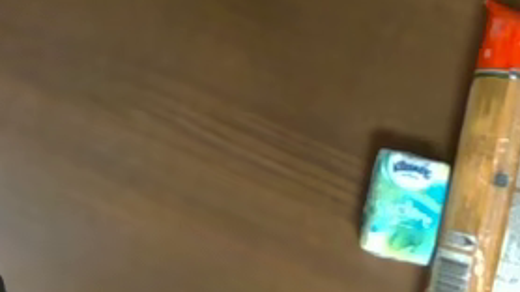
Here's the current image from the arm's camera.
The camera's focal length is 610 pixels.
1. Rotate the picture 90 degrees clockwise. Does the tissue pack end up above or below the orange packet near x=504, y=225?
above
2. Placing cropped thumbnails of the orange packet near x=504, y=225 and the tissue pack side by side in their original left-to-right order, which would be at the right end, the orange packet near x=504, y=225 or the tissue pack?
the orange packet
